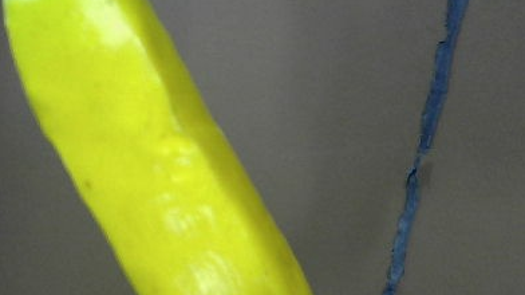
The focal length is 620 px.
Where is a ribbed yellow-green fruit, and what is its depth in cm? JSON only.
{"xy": [213, 270], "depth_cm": 12.6}
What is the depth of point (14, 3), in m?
0.152
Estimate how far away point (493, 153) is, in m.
0.289
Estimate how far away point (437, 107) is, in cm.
30.6
